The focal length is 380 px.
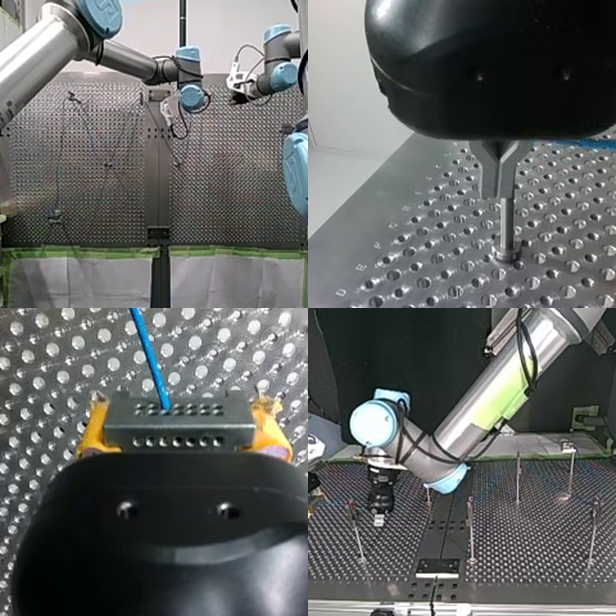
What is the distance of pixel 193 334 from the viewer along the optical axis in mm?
266

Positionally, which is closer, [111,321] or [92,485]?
[92,485]

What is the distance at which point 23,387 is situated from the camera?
299mm

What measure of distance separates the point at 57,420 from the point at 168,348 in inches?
4.15

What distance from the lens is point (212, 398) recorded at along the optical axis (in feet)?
0.43

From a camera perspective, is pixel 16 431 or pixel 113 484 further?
pixel 16 431

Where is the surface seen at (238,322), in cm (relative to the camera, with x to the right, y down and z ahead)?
(5.7, -9.4, 25.9)

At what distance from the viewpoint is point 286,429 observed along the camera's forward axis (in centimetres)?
28.5

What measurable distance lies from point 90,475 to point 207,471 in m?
0.03

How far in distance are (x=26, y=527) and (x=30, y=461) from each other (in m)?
0.07

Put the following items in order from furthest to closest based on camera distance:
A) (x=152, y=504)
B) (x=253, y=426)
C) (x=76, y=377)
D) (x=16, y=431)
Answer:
(x=16, y=431)
(x=76, y=377)
(x=253, y=426)
(x=152, y=504)

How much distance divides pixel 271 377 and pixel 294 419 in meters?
0.04

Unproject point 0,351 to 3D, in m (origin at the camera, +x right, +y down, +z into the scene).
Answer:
(-0.113, -0.082, 0.290)

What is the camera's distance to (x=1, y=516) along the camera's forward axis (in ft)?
1.17

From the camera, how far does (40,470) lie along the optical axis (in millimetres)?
331

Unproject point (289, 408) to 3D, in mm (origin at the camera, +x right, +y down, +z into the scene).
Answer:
(99, -39, 279)

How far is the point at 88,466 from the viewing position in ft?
0.31

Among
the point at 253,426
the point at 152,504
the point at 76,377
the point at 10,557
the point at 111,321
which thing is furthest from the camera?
the point at 10,557

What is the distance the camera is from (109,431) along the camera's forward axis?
12.0 cm

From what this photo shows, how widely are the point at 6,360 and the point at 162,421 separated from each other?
21.7cm

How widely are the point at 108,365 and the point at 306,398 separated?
0.14 meters

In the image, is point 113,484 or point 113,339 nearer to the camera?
point 113,484

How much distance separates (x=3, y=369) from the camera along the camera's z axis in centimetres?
29.6
